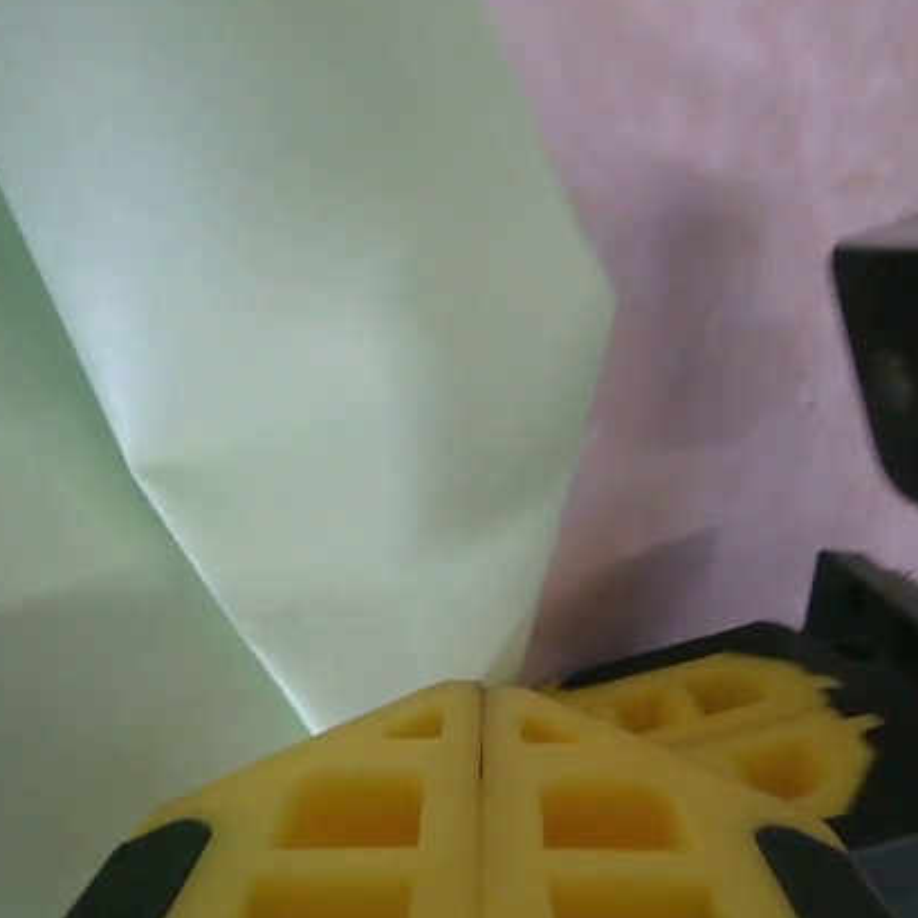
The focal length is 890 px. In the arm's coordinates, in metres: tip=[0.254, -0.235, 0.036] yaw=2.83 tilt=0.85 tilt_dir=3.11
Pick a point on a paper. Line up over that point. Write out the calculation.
Paper: at (223, 313)
Going straight down, the gripper lands at: (339, 654)
Gap right in the image ≈ -0.020 m
Gap up in the image ≈ 0.045 m
Image right, in the arm's axes = (cos(yaw), sin(yaw)) = (cos(2.83), sin(2.83)) = (-0.952, 0.307)
Image up, in the arm's axes = (-sin(yaw), cos(yaw)) = (-0.307, -0.952)
Move = gap right · image right + gap up · image up = -0.020 · (-0.952, 0.307) + 0.045 · (-0.307, -0.952) = (0.005, -0.049) m
Goal = tip + move = (0.254, -0.235) + (0.005, -0.049) = (0.259, -0.284) m
Distance to move = √(0.005² + (-0.049)²) = 0.049 m
Lined up before the move (within 0.02 m)? 0.049 ≥ 0.02, so no
